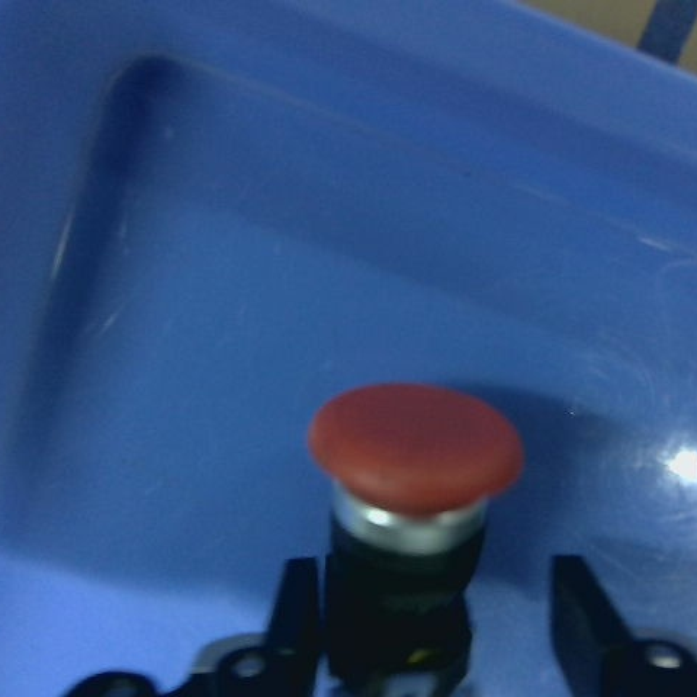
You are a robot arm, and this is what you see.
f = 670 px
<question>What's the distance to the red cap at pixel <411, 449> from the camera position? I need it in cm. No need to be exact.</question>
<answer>11</answer>
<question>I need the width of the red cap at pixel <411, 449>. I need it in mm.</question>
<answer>37</answer>
